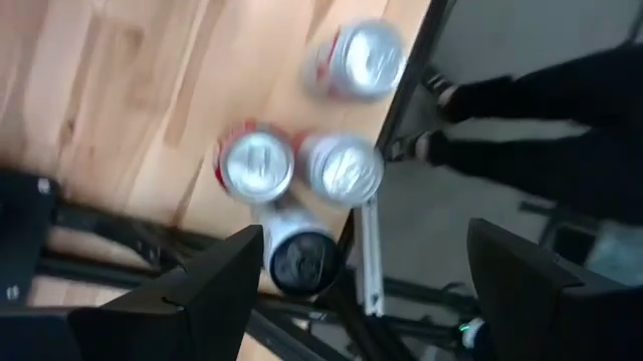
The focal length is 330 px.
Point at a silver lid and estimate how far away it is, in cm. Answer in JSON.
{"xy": [257, 161], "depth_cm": 24.0}
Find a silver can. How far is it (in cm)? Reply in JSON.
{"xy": [354, 69], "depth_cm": 25.3}
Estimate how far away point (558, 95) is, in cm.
77.0
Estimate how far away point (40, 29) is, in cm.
28.2
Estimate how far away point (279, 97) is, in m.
0.357
